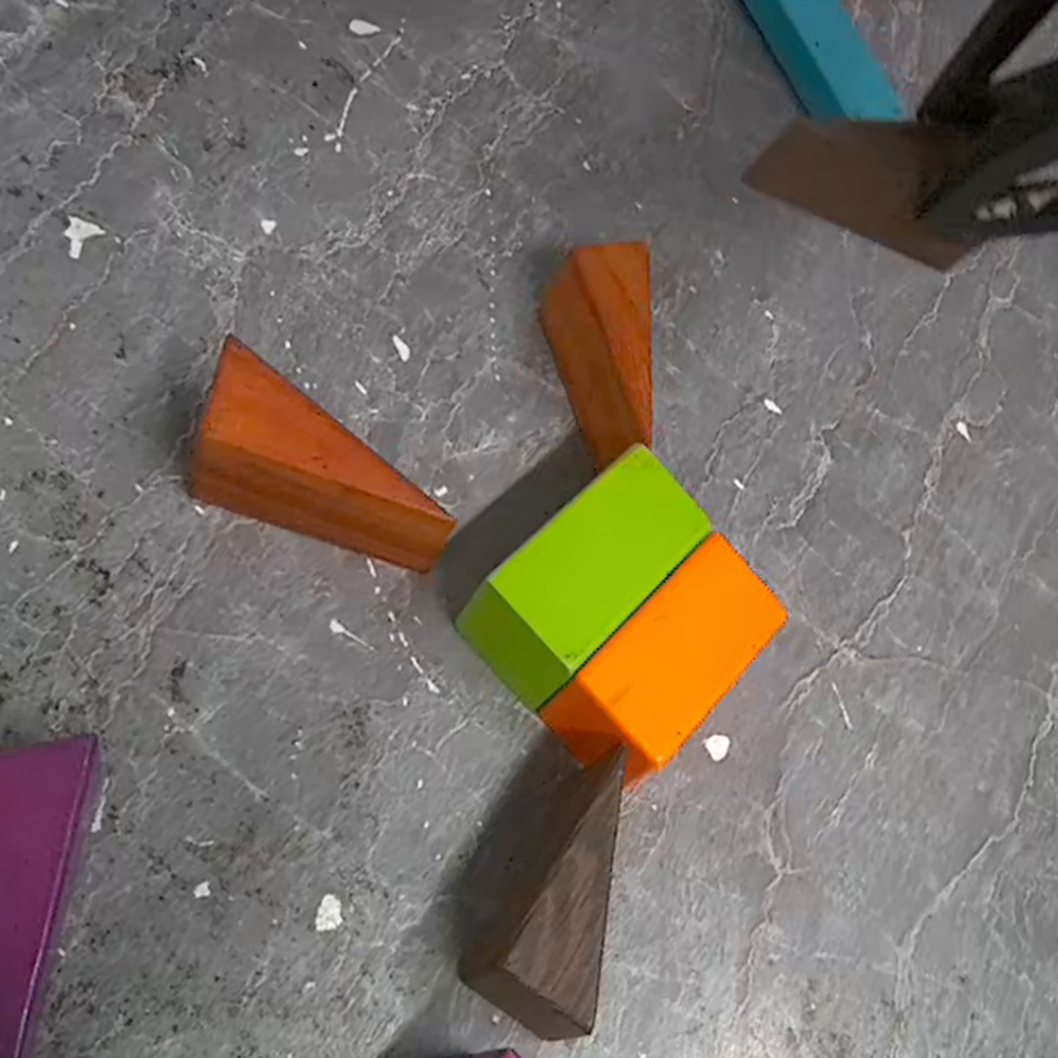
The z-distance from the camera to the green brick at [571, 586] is 26.6 cm.
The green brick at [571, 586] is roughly 2.9 cm across.
